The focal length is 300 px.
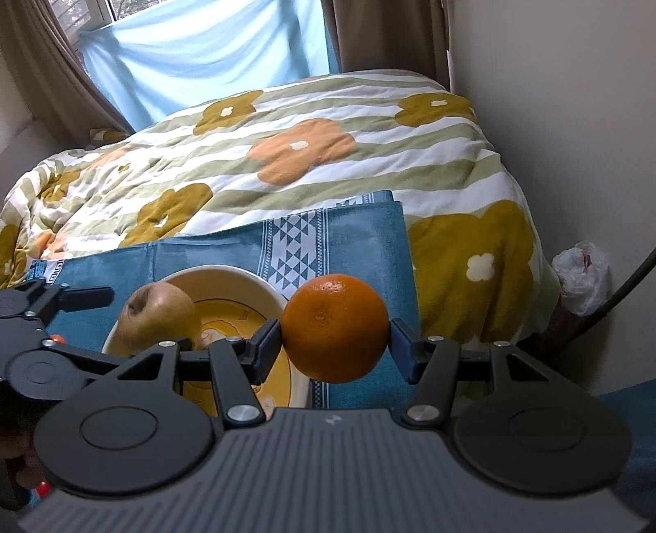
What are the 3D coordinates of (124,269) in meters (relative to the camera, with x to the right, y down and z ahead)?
(-0.269, 0.024, 0.330)

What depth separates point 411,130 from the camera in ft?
2.382

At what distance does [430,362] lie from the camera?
0.082m

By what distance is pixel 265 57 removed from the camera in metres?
1.250

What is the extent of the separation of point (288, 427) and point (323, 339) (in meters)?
0.070

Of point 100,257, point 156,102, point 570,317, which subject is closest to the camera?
point 100,257

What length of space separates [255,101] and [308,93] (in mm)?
203

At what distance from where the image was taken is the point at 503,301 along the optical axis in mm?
434

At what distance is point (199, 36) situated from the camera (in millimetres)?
1111

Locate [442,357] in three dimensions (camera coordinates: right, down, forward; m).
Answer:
(0.033, 0.032, 0.083)

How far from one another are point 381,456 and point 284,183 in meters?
0.699

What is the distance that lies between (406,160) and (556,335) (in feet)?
1.683

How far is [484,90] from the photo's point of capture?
0.861m

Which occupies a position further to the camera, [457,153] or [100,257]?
[457,153]

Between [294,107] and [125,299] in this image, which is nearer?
[125,299]

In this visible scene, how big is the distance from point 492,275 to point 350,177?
0.369 metres

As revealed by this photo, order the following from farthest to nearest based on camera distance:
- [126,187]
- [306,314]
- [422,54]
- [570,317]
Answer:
[422,54] > [126,187] > [570,317] > [306,314]

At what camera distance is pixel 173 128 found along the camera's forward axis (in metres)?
1.072

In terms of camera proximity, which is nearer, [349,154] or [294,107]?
[349,154]

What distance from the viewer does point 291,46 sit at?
4.024 ft

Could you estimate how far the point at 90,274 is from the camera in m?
0.341

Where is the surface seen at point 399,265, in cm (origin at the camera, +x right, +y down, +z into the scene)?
(5.8, 1.1, 25.7)

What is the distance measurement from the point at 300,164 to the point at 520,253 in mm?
532
